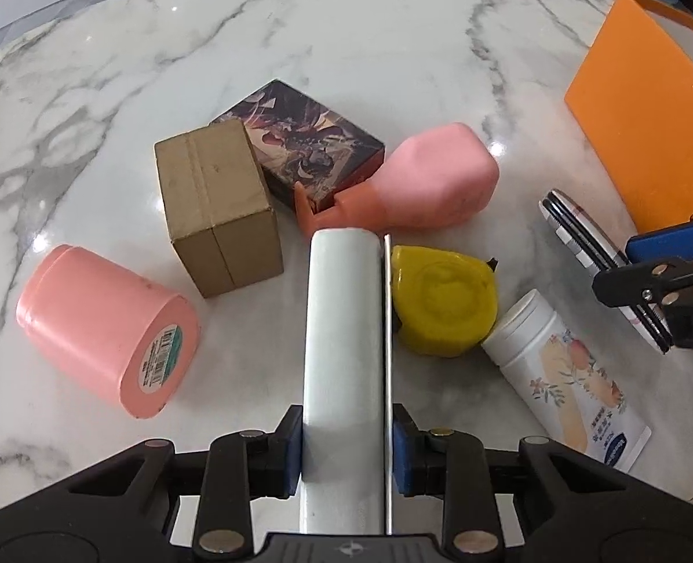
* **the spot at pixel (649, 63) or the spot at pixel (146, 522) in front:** the spot at pixel (146, 522)
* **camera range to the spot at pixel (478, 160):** 202 mm
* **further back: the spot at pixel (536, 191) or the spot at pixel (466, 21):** the spot at pixel (466, 21)
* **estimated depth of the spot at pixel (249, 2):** 335 mm
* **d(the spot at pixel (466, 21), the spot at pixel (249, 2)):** 200 mm
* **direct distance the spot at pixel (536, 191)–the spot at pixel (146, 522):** 271 mm
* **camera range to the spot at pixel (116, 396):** 144 mm
